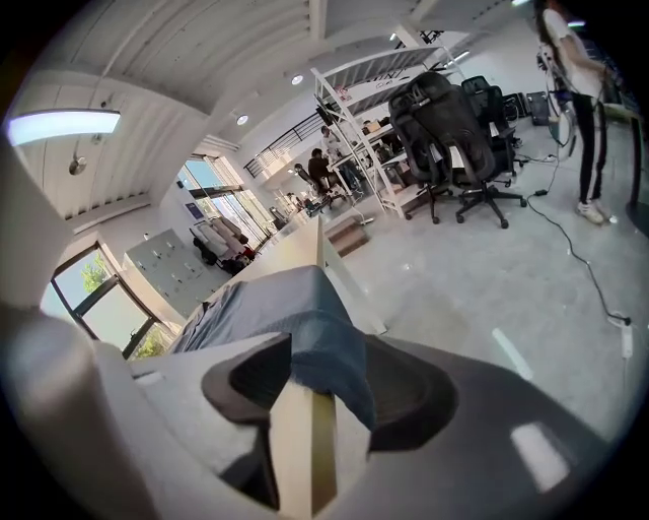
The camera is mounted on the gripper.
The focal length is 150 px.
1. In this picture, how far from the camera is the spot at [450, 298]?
about 73.7 cm
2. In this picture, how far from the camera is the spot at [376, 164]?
about 145.9 cm
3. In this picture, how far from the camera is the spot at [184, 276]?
about 171.1 cm
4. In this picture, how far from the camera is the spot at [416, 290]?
about 93.4 cm
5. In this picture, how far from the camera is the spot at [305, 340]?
about 12.1 cm
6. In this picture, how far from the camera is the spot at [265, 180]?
about 605.6 cm
